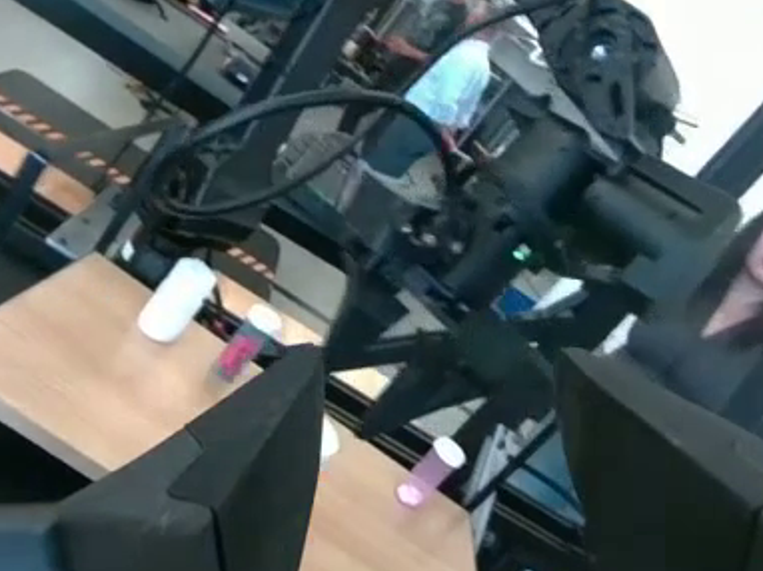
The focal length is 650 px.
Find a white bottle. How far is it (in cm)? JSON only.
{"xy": [184, 288], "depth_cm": 48.1}
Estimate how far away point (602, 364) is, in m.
0.096
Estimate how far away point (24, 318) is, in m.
0.413
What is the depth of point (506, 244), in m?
0.349
